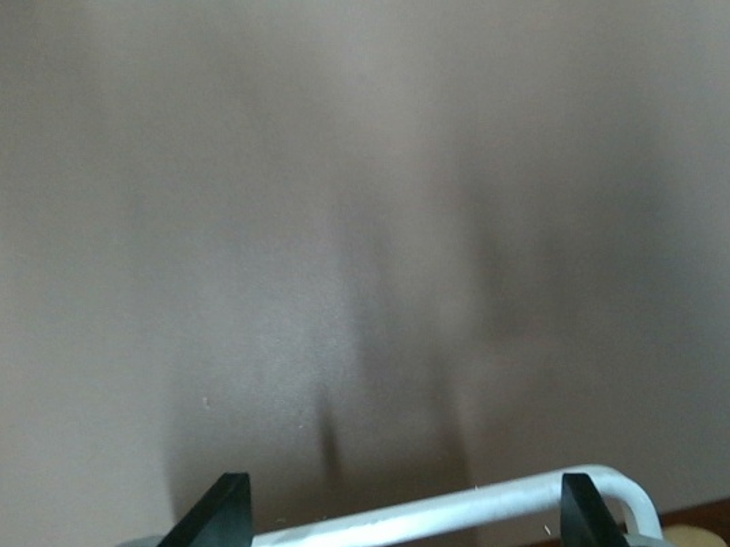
[request] how much left or right till im lined up with the drawer handle @ <436, 517>
Answer in inches.
[reply] right: 0.4 in
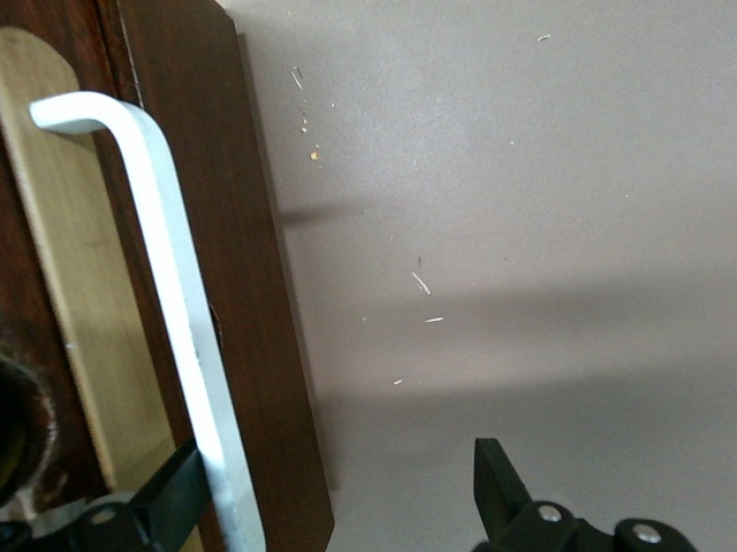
[request] how much left or right till im lined up with the white bar handle @ <173, 288>
Answer in inches.
[reply] left: 1.8 in
